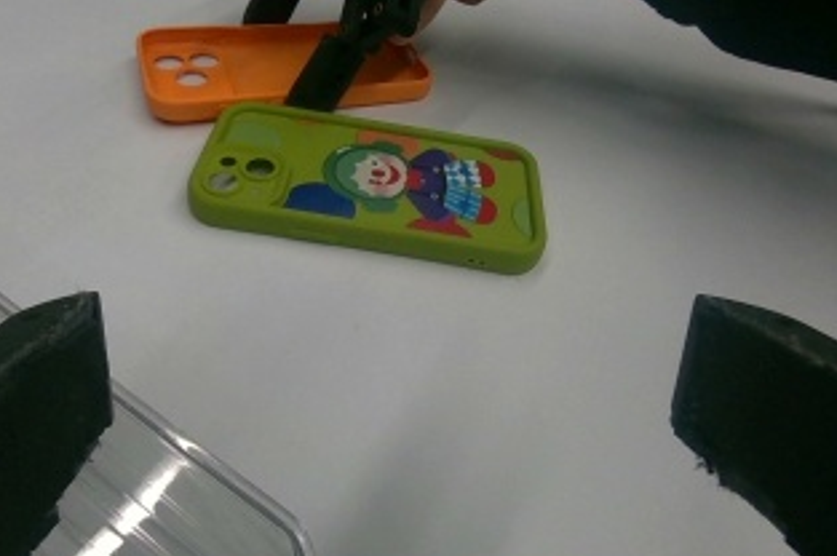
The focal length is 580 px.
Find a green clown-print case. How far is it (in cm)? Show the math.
Position in the image: (314, 175)
Opposite edges: (201, 157), (544, 213)
Apparent size = sqrt((544 - 201)^2 + (213 - 157)^2) = 348 px
Real size ≈ 15.0 cm
Depth = focal length * real size / apparent size = 580 * 15.0 / 348 = 25.0 cm
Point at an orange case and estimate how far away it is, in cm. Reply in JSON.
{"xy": [215, 68], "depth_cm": 31.8}
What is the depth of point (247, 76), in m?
0.316
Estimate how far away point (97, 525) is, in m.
0.163
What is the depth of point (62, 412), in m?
0.074
